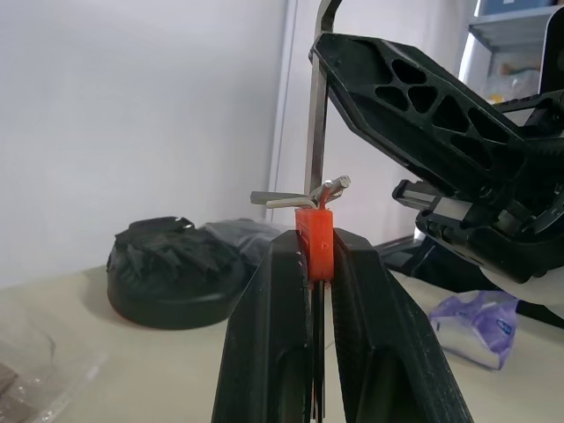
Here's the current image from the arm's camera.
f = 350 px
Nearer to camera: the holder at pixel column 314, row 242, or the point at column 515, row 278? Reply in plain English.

Measured from the camera, the closer of the holder at pixel column 314, row 242 and the point at column 515, row 278 is the holder at pixel column 314, row 242.

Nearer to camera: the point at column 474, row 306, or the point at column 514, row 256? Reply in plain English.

Measured from the camera, the closer of the point at column 474, row 306 and the point at column 514, row 256 is the point at column 514, row 256.

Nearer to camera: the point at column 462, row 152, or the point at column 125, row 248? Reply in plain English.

Measured from the camera, the closer of the point at column 462, row 152 and the point at column 125, row 248 is the point at column 462, row 152.

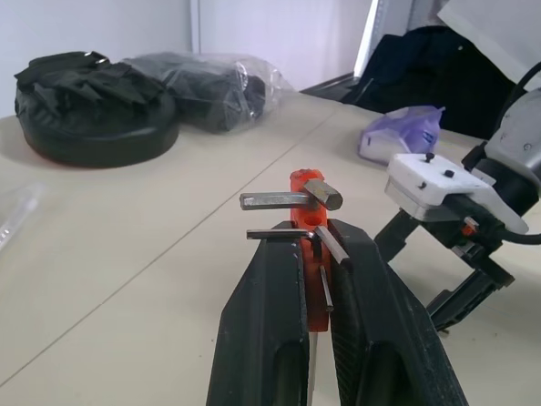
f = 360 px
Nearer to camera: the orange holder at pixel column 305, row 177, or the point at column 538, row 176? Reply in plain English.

Measured from the camera, the closer of the orange holder at pixel column 305, row 177 and the point at column 538, row 176 is the orange holder at pixel column 305, row 177.

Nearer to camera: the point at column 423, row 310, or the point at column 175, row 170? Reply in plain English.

Measured from the camera, the closer of the point at column 423, row 310 and the point at column 175, row 170 is the point at column 423, row 310.

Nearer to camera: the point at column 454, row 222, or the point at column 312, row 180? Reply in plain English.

Measured from the camera, the closer of the point at column 454, row 222 and the point at column 312, row 180 is the point at column 312, row 180.

